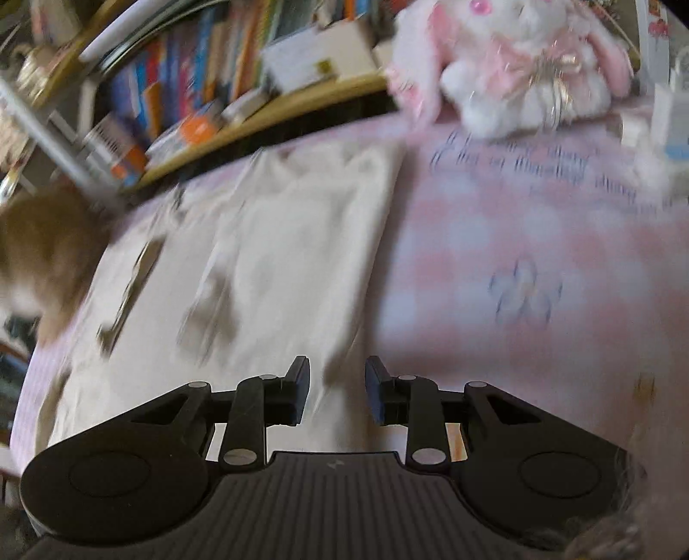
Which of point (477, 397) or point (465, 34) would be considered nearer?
point (477, 397)

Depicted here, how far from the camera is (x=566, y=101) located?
169 millimetres

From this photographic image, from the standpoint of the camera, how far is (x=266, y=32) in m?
0.318

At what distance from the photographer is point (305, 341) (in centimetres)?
19.5

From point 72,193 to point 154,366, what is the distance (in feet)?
1.696

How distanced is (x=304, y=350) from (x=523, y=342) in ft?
0.409

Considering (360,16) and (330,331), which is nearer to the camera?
(330,331)

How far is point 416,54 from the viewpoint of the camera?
8.45 inches

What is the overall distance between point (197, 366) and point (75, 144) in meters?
0.573

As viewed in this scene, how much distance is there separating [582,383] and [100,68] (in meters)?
0.729

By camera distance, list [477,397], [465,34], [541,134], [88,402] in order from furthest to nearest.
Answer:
[88,402], [541,134], [465,34], [477,397]

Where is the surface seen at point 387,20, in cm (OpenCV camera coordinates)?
(6.4, -31.5, 27.9)

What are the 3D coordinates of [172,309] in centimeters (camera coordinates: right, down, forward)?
(-14.8, 2.0, 27.3)

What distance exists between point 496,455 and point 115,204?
71.5 cm

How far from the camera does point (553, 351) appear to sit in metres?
0.131

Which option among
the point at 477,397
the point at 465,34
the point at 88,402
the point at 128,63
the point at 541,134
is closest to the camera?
the point at 477,397

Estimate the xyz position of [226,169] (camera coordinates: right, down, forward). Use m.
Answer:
(-0.146, -0.162, 0.407)

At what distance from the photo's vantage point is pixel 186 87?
0.391 m

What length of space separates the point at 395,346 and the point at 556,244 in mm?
117

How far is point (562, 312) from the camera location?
5.44 inches

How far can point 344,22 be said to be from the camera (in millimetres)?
273

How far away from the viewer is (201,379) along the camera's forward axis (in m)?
0.212
